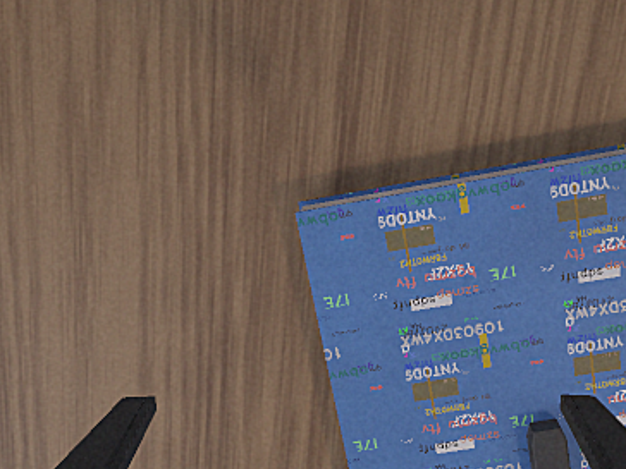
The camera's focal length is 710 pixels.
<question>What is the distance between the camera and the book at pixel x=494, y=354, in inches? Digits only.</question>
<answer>12</answer>
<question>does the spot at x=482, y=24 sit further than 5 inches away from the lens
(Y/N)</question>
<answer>Y</answer>
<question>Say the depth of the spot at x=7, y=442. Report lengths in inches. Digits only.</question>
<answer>14</answer>
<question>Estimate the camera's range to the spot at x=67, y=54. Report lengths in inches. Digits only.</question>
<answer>12</answer>
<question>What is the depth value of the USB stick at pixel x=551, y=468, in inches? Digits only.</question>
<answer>12</answer>
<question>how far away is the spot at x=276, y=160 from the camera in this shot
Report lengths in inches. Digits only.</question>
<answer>12</answer>
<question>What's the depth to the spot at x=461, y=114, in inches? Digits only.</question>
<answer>12</answer>
